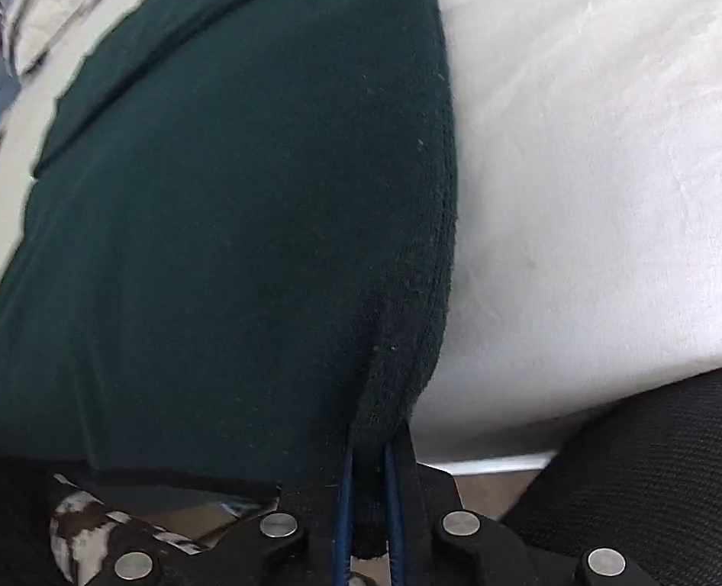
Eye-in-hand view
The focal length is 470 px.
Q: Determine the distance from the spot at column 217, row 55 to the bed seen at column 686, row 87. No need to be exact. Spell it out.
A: Two hundred sixty-nine millimetres.
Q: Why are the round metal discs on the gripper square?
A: They aren't square; they're round.
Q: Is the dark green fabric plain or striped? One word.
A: Plain
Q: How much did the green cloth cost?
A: Can't tell from the photo.
